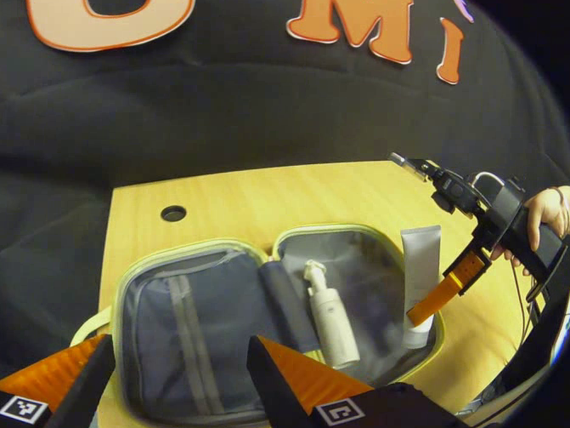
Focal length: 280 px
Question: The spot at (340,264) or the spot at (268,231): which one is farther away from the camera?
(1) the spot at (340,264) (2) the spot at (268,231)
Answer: (2) the spot at (268,231)

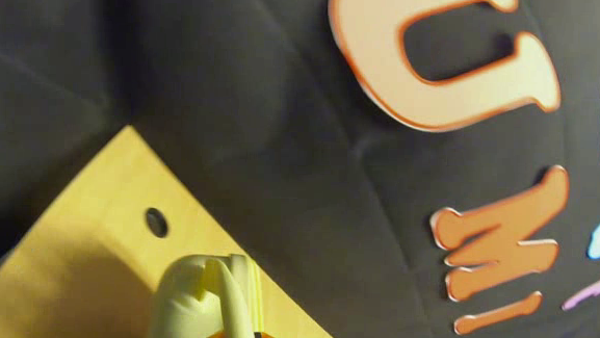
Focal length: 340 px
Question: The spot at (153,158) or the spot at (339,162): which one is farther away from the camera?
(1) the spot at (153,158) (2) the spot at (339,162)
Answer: (1) the spot at (153,158)

